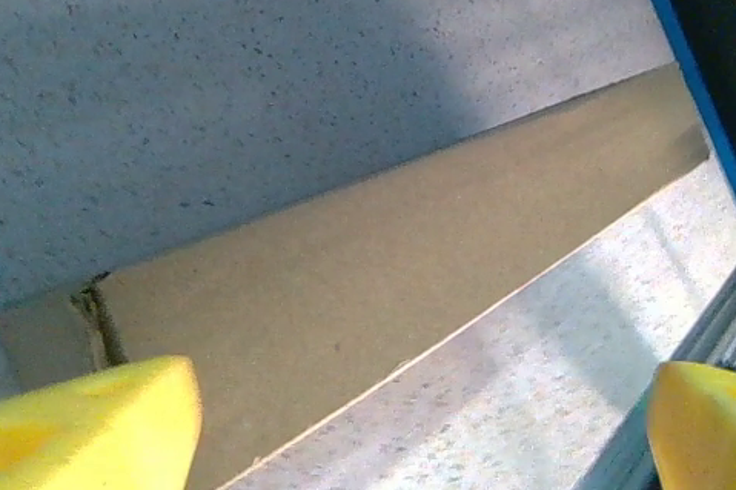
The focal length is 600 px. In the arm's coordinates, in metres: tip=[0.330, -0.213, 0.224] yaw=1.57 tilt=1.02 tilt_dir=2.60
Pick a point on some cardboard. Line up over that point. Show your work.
Cardboard: pixel (298, 307)
Spot straight below the gripper: (273, 390)
Offset right in the image ≈ 0.004 m
Offset up in the image ≈ 0.018 m
Image right, in the arm's axes = (cos(yaw), sin(yaw)) = (cos(1.57), sin(1.57)) = (0.001, 1.000)
Image up, in the arm's axes = (-sin(yaw), cos(yaw)) = (-1.000, 0.001)
Move = offset right · image right + offset up · image up = 0.004 · (0.001, 1.000) + 0.018 · (-1.000, 0.001) = (-0.018, 0.004) m
Target = tip + move = (0.330, -0.213) + (-0.018, 0.004) = (0.312, -0.209) m
Distance to move = √((-0.018)² + 0.004²) = 0.018 m
Lined up already (within 0.02 m)? 0.018 < 0.02, so yes
